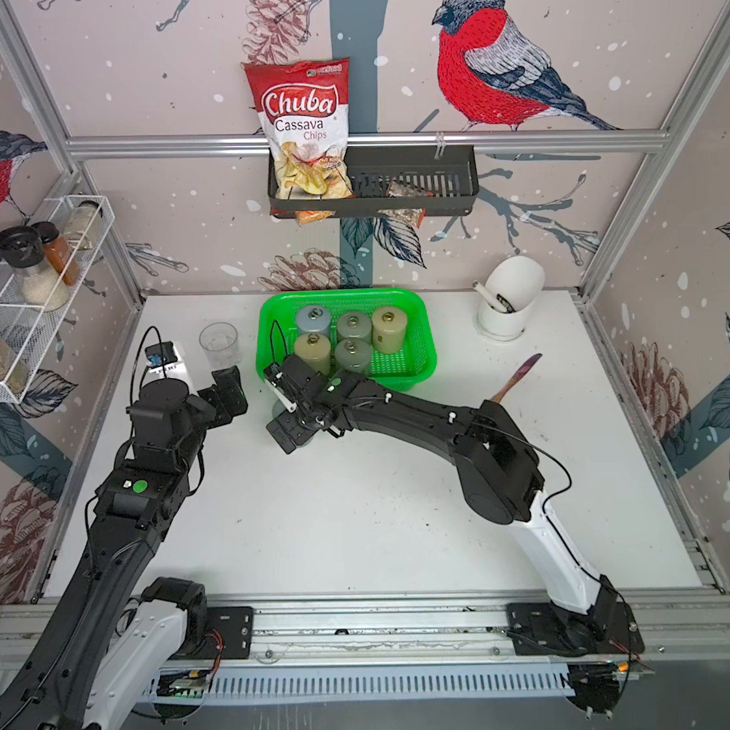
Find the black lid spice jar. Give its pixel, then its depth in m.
(22, 248), 0.689 m
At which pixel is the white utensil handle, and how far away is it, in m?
(494, 302), 1.061 m
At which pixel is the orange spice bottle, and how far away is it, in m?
(56, 250), 0.763 m
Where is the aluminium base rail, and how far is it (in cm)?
(378, 630), 75.7 cm
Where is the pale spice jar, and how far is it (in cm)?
(80, 219), 87.5 cm
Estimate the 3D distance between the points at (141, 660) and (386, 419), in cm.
39.8
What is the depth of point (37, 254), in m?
0.705
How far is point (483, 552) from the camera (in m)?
0.835
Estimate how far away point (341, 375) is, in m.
0.715
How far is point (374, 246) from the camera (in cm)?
119.0
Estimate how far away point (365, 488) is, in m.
0.901
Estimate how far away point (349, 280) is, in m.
1.257
